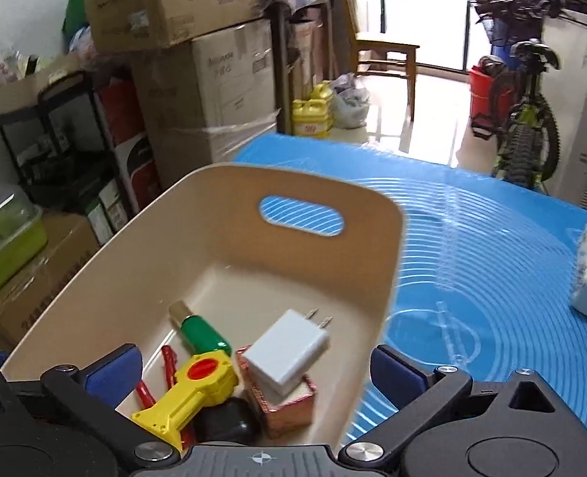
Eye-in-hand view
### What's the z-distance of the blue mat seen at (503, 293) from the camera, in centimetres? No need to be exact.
34

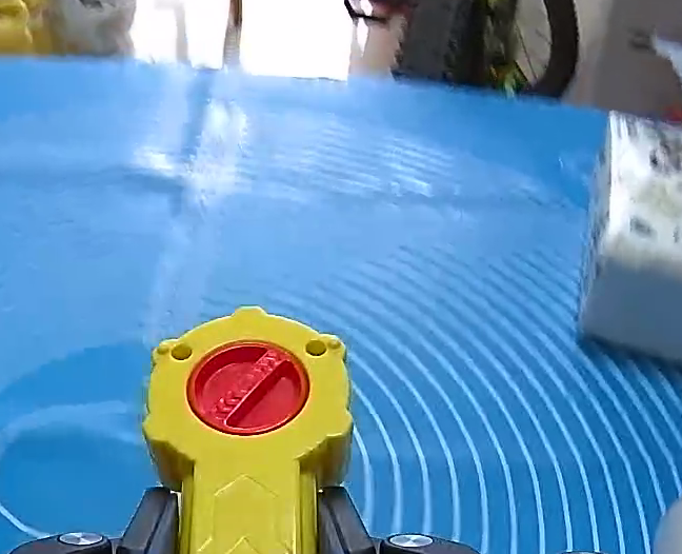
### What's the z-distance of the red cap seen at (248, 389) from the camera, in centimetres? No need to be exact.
15

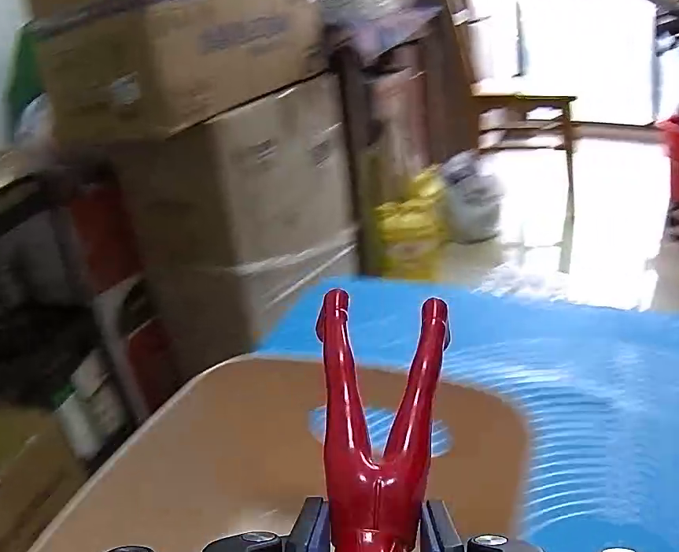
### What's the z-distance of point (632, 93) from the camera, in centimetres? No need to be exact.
271

